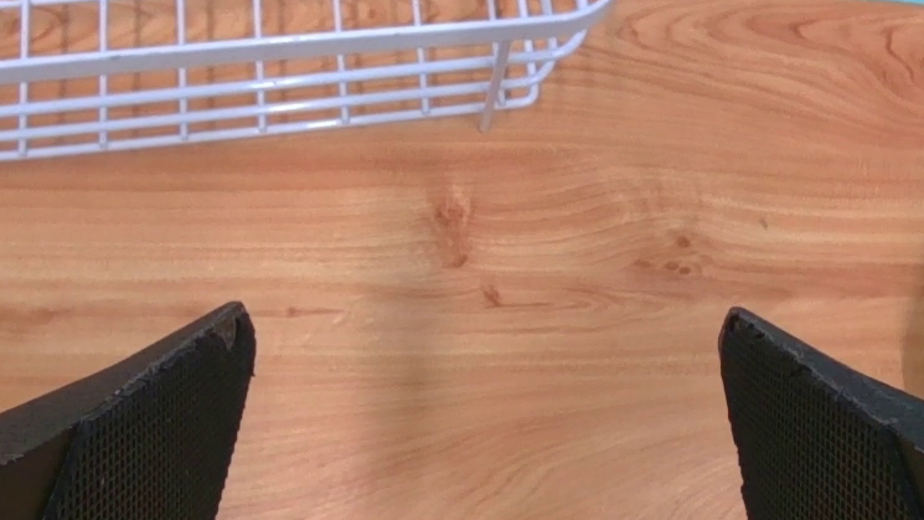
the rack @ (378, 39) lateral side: left
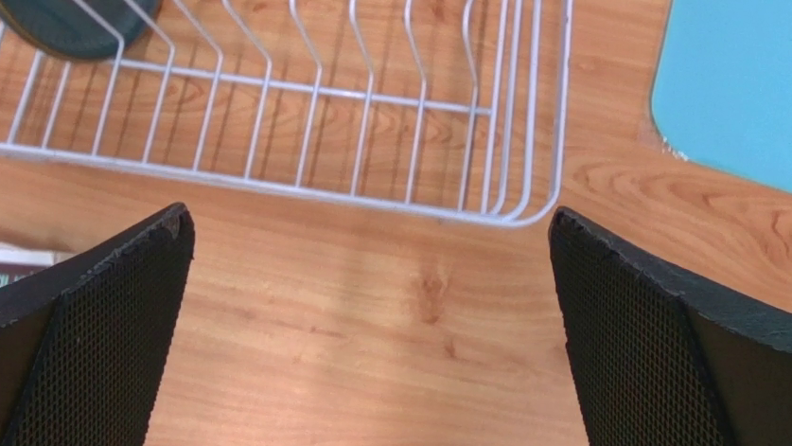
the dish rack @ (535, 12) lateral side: right
